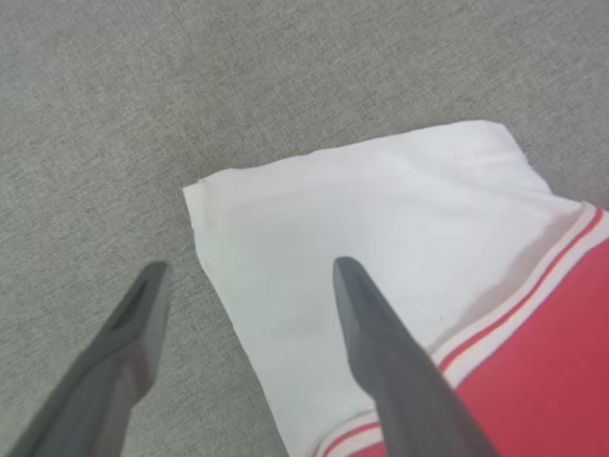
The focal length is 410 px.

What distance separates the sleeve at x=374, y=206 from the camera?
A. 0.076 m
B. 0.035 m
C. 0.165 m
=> C
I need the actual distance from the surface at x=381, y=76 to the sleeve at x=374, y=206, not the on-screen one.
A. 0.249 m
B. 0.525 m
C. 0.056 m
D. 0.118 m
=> C
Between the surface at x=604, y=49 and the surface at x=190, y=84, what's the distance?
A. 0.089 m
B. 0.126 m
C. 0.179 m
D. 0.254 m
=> C
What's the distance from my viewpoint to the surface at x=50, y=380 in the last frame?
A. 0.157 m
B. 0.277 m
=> A
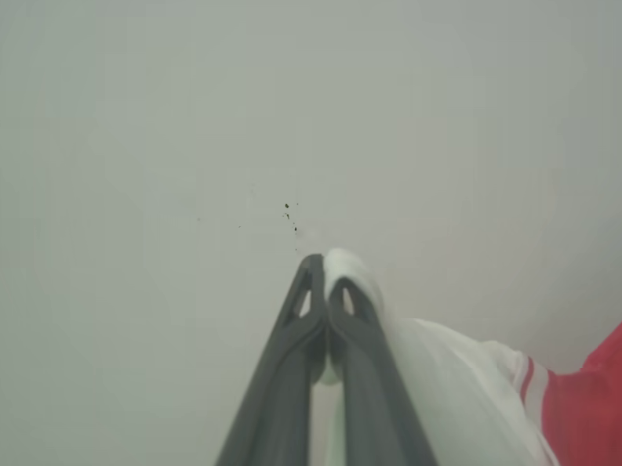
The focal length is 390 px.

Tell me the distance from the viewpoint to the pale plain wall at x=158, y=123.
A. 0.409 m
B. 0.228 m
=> A
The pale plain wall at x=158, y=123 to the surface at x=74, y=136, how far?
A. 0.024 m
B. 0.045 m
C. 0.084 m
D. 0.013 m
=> C
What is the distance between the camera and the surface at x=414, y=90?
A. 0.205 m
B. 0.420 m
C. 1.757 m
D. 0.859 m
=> B
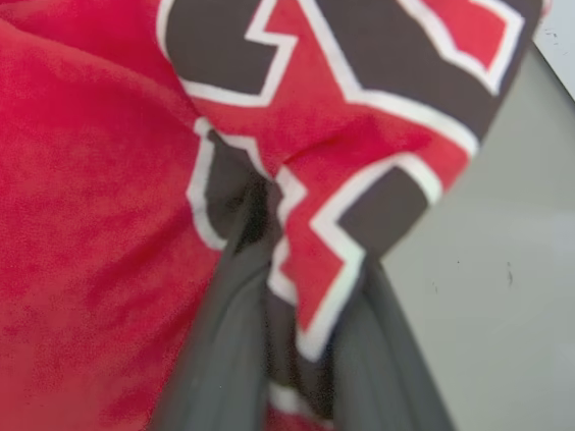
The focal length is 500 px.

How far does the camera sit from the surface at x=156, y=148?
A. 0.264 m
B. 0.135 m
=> B
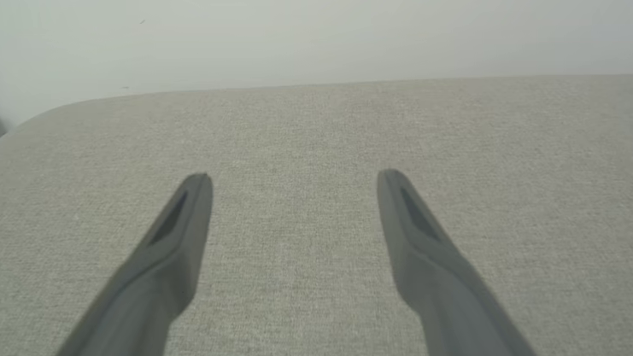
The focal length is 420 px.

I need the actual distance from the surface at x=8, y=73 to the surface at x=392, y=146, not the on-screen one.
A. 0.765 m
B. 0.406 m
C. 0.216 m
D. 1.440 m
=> A
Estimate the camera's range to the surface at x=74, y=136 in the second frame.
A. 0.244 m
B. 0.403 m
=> B
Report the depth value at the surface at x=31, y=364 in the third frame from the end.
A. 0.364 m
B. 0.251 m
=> A
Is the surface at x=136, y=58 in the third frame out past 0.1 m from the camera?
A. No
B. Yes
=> B
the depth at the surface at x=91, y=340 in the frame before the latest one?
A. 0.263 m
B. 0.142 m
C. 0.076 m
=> B
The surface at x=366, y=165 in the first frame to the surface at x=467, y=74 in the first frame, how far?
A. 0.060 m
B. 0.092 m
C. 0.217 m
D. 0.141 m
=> A
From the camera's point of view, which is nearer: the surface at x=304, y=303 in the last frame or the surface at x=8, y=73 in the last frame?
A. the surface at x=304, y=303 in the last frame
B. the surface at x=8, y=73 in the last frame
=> A
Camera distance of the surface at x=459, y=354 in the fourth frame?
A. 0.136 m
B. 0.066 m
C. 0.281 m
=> B
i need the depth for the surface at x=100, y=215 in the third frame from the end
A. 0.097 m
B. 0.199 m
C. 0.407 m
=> C
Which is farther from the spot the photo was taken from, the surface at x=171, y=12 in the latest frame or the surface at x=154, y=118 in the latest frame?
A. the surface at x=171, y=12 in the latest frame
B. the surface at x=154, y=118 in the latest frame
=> A
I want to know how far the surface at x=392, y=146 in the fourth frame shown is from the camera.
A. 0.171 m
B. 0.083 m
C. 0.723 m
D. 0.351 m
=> D
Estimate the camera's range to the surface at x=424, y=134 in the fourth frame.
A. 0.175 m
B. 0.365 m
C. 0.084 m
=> B
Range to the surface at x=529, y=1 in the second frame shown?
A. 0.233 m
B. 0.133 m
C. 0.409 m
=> C
